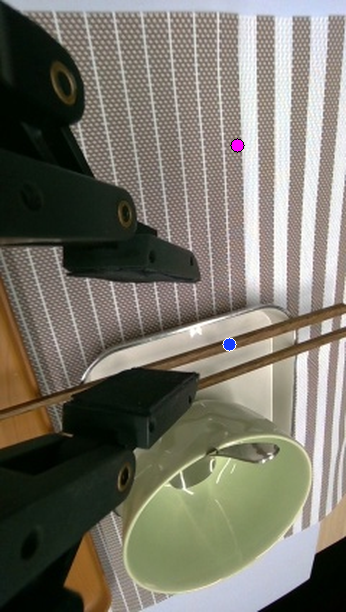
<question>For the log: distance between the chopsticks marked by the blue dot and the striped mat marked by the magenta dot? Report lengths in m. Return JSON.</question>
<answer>{"result_m": 0.116}</answer>
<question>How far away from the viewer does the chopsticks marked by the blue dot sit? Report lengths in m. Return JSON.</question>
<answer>{"result_m": 0.195}</answer>
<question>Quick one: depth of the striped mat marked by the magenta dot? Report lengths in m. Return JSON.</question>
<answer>{"result_m": 0.174}</answer>
